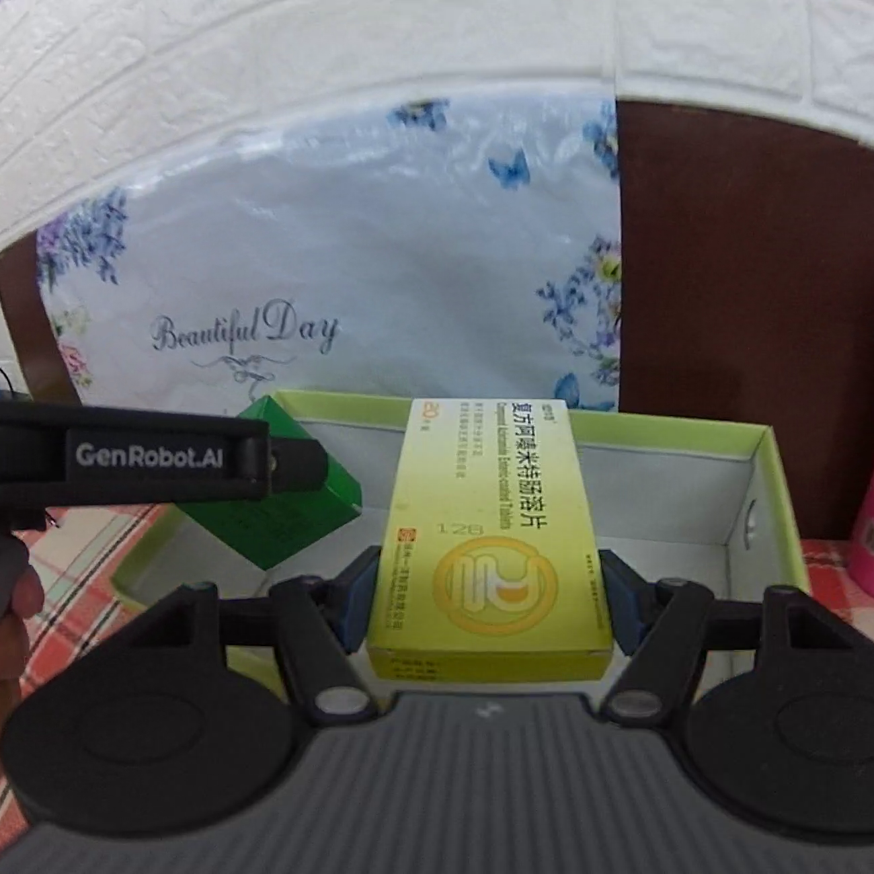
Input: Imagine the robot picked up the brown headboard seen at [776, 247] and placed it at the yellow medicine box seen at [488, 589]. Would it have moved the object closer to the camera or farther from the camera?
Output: closer
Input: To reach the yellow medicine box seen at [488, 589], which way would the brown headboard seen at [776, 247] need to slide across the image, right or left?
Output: left
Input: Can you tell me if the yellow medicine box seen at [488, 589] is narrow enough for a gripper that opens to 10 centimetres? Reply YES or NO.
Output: YES
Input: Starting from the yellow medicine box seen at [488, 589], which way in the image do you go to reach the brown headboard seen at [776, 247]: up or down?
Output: up
